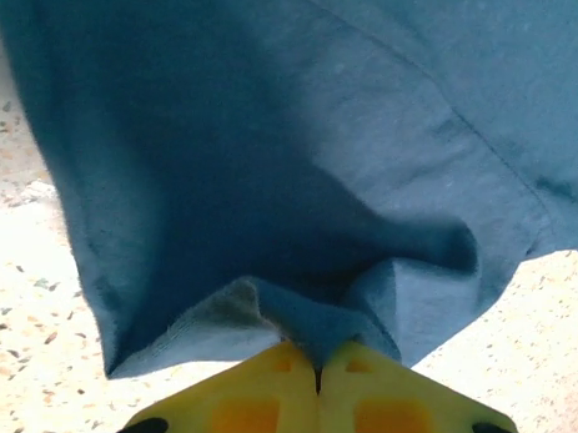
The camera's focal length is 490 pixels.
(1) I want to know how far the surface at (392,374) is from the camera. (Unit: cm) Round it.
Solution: Approximately 8 cm.
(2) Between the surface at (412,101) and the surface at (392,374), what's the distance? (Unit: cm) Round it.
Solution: Approximately 9 cm.
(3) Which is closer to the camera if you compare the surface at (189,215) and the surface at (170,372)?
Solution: The surface at (189,215).
